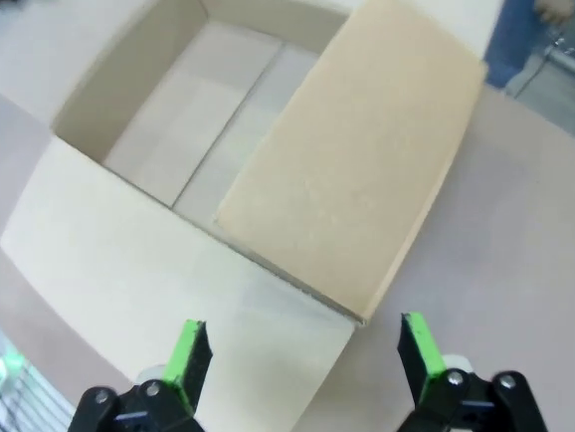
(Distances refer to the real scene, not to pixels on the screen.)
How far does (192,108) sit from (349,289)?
293 mm

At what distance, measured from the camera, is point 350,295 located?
23.0 cm

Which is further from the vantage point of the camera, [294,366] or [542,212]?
[542,212]

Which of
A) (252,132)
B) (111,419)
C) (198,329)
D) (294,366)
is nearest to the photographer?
(111,419)

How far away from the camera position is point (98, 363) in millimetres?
353

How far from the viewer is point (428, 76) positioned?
24.9 centimetres

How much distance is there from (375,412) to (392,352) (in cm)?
6.2

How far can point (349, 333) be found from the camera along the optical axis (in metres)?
0.236

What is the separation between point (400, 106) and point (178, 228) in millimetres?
189

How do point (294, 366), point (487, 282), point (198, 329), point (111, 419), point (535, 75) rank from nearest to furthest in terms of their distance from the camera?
point (111, 419) → point (198, 329) → point (294, 366) → point (487, 282) → point (535, 75)

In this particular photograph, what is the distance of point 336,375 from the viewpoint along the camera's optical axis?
0.321 metres

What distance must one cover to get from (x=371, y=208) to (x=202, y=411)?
190 millimetres

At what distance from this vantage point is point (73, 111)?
327 millimetres

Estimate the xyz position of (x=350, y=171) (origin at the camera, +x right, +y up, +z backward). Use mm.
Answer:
(42, 29, -234)

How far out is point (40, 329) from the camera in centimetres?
37.2

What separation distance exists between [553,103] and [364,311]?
1.507 m

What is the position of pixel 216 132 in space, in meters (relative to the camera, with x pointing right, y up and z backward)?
(-0.080, 0.094, -0.395)

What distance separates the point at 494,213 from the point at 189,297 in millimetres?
306

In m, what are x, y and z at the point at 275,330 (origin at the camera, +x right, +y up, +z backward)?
(-0.009, -0.080, -0.243)

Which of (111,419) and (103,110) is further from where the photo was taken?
(103,110)

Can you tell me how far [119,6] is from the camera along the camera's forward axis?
317 mm

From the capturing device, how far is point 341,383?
31.9cm

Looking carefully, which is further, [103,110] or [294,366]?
[103,110]
